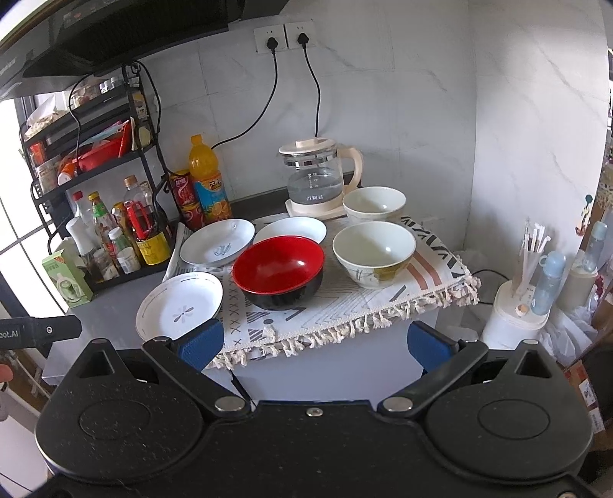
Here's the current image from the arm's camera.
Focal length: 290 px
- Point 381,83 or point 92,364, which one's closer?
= point 92,364
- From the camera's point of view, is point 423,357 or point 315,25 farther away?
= point 315,25
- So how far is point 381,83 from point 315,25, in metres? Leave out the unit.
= 0.287
